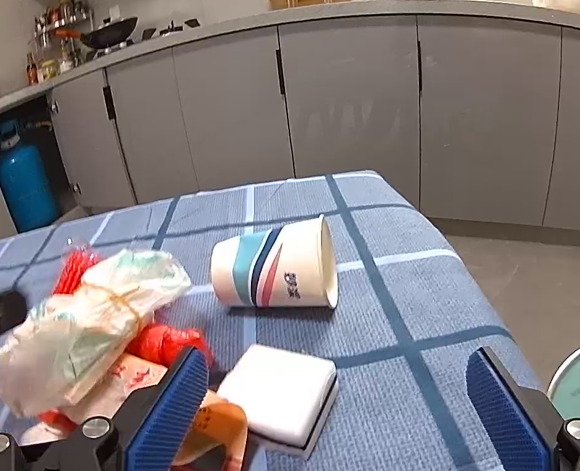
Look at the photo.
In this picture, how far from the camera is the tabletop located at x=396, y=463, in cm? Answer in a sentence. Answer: Looking through the camera, the tabletop located at x=396, y=463 is about 17 cm away.
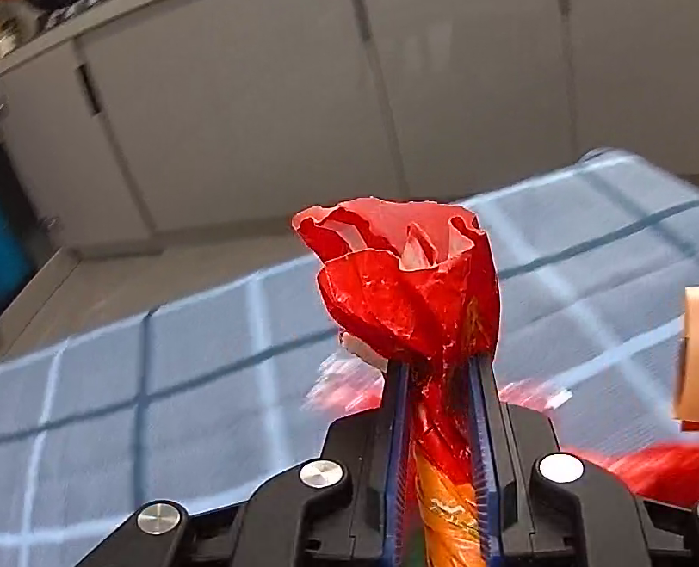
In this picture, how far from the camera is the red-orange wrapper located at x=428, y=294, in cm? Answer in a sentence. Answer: Looking through the camera, the red-orange wrapper located at x=428, y=294 is about 11 cm away.
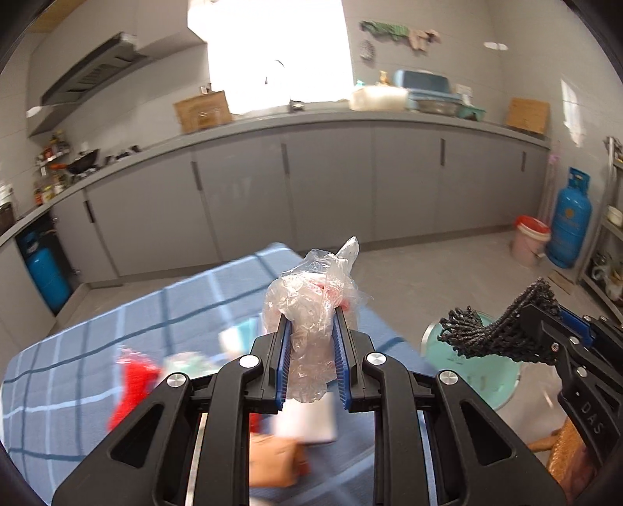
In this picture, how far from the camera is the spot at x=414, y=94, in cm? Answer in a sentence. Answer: Looking through the camera, the spot at x=414, y=94 is about 104 cm away.
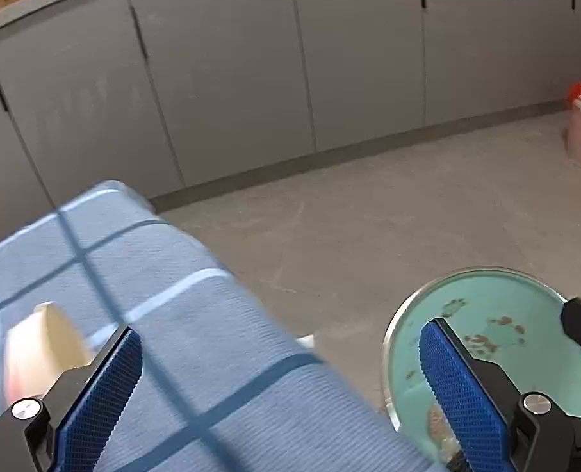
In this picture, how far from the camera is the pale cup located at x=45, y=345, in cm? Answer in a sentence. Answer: Looking through the camera, the pale cup located at x=45, y=345 is about 18 cm away.
